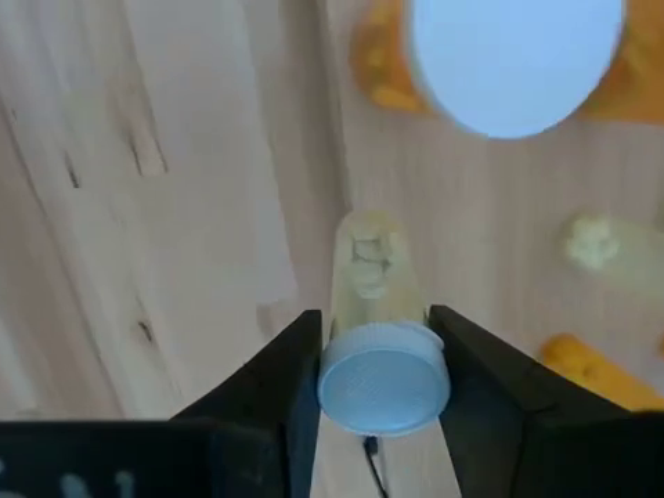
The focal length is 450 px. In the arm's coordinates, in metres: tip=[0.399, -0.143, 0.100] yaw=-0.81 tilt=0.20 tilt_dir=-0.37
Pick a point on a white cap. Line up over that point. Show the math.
White cap: pixel (383, 381)
Going straight down, the gripper lands at: (372, 328)
Offset right in the image ≈ -0.005 m (measured in the arm's xy plane; from this camera angle, the point appears right of the landing spot)
Offset up in the image ≈ 0.001 m
Image right, in the arm's axes = (cos(yaw), sin(yaw)) = (cos(-0.81), sin(-0.81)) = (0.689, -0.724)
Image up, in the arm's axes = (-sin(yaw), cos(yaw)) = (0.724, 0.689)
Move = offset right × image right + offset up × image up = -0.005 × (0.689, -0.724) + 0.001 × (0.724, 0.689) = (-0.003, 0.004) m
New position = tip + move = (0.399, -0.143) + (-0.003, 0.004) = (0.396, -0.139) m
Length of the move = √((-0.003)² + 0.004²) = 0.005 m
Already lined up (within 0.02 m)? 0.005 < 0.02, so yes
